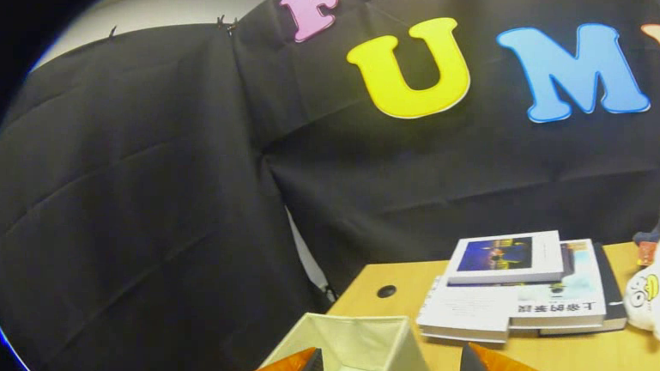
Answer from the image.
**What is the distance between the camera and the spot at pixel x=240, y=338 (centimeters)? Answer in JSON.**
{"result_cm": 81}

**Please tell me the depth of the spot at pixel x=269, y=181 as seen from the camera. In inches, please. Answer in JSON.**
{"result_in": 42}

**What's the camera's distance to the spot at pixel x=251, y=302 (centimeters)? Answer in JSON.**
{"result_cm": 89}

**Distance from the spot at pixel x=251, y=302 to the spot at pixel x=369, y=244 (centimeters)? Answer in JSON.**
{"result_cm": 48}

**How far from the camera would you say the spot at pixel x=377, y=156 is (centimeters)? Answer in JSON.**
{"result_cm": 81}

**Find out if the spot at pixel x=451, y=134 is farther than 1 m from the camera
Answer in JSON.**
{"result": false}

